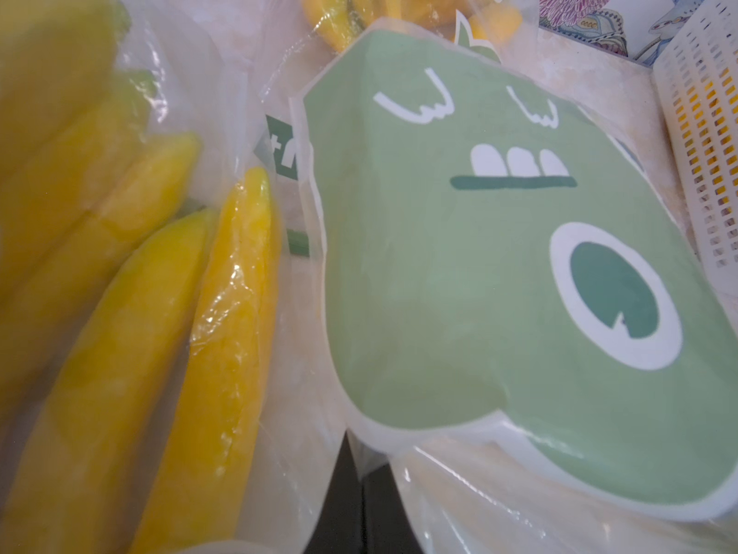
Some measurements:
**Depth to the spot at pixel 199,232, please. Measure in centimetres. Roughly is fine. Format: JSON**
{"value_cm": 13}

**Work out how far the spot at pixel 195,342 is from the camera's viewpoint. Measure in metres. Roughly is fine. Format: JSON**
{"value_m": 0.12}

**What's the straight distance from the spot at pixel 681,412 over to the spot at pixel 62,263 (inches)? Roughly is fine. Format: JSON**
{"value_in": 8}

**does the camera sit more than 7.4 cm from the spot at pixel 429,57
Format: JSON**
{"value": true}

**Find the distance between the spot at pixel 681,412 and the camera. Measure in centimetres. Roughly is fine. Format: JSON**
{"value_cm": 8}

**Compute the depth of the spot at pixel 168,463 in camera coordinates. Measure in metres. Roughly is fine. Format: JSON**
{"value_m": 0.12}

